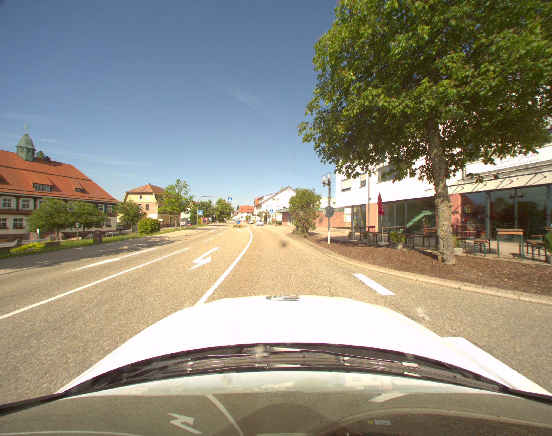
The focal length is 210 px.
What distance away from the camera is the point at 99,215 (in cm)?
4085

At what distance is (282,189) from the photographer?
252 feet

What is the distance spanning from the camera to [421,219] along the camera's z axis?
65.2 ft

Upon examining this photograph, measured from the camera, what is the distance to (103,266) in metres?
6.70

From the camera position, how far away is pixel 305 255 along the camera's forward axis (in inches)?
332

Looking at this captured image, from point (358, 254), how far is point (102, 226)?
63.4 meters

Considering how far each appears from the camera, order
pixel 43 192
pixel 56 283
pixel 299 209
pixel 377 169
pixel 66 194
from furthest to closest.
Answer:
pixel 66 194 > pixel 43 192 > pixel 299 209 > pixel 377 169 > pixel 56 283

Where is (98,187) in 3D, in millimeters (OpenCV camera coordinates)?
(-45721, -7322, 52209)

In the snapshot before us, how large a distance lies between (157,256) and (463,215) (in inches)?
608

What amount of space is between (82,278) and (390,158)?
9.54m

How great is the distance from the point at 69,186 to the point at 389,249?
64.5m

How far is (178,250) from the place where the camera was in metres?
9.80

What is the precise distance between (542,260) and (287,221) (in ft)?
121

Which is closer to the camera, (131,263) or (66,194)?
(131,263)

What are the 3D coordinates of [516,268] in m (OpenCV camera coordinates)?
(5.50, 1.19, 4.81)

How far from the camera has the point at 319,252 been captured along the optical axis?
29.6 feet

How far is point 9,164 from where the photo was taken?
130 ft

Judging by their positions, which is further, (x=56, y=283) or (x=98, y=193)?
(x=98, y=193)

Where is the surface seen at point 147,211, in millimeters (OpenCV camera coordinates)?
(-40637, -1642, 63531)

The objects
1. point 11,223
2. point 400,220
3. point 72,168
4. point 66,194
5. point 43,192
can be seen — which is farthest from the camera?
point 72,168

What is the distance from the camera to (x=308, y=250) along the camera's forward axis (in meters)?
9.55

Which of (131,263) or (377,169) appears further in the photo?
(377,169)

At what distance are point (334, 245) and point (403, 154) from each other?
5.03m
